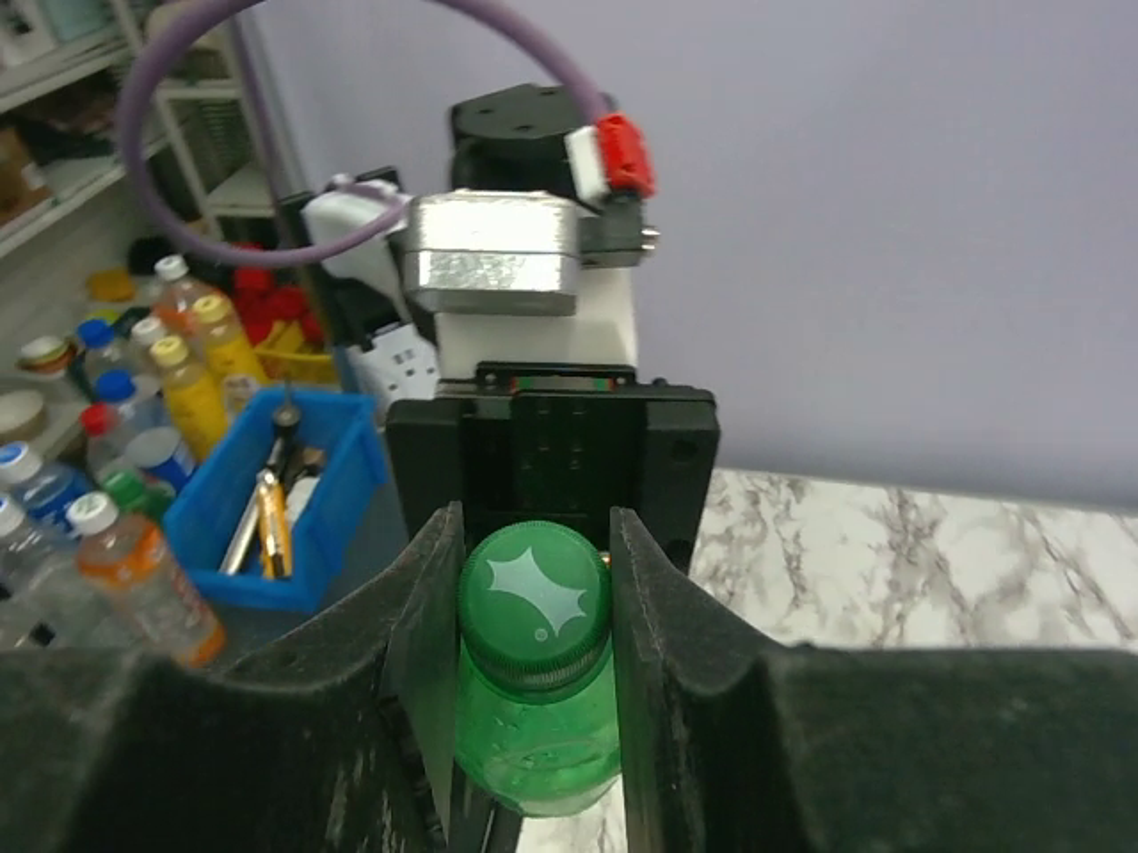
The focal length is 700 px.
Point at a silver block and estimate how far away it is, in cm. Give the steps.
Position in the image: (488, 253)
Opposite edges: (408, 250), (578, 255)
Size in pixels = sqrt((578 - 408)^2 + (255 - 250)^2) = 170 px
Real size ≈ 4.0 cm
Distance = focal length * real size / size in pixels = 700 * 4.0 / 170 = 16.5 cm
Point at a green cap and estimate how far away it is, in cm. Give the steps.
Position in the image: (536, 603)
Opposite edges: (535, 521), (535, 690)
Size in pixels = 690 - 521 = 169 px
Real size ≈ 3.2 cm
Distance = focal length * real size / size in pixels = 700 * 3.2 / 169 = 13.3 cm
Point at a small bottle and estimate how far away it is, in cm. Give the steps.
Position in the image: (128, 560)
Opposite edges: (117, 608), (170, 553)
Size in pixels = sqrt((170 - 117)^2 + (608 - 553)^2) = 76 px
Real size ≈ 6.3 cm
Distance = focal length * real size / size in pixels = 700 * 6.3 / 76 = 58.0 cm
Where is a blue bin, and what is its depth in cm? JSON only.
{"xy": [338, 422], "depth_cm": 82.5}
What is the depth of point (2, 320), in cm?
213.0
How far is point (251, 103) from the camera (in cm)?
65.3
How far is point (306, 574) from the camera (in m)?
0.702
